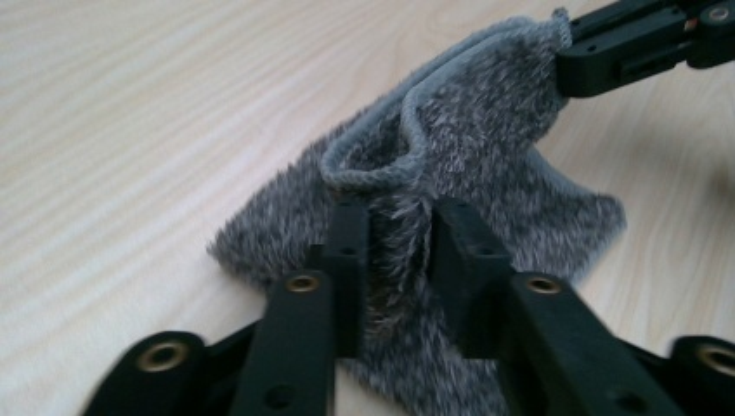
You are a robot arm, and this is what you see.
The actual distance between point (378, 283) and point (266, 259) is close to 48 mm.
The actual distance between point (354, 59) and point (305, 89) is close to 43 mm.
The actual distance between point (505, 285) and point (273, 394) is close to 49 mm.
